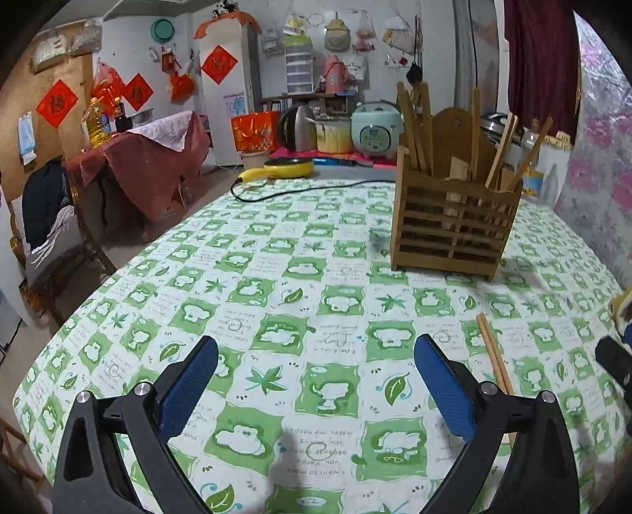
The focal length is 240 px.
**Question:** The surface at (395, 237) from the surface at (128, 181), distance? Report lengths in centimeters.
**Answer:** Somewhere around 146.6 cm.

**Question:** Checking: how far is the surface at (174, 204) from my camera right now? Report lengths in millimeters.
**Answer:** The depth is 1615 mm.

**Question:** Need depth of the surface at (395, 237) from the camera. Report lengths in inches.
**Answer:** Its depth is about 10.4 in.

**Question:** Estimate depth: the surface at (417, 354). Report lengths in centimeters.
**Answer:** Looks like 10.4 cm.

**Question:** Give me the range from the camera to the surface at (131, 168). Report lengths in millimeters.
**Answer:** That's 1041 mm.

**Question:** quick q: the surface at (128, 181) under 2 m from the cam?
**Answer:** yes

